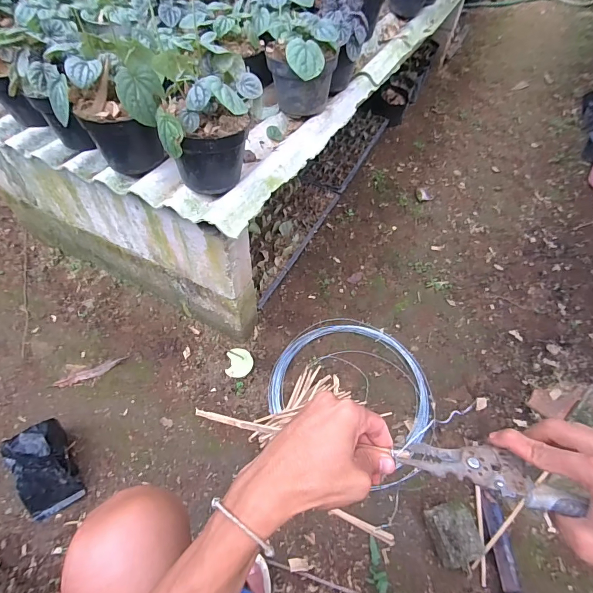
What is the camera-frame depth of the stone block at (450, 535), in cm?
66.7
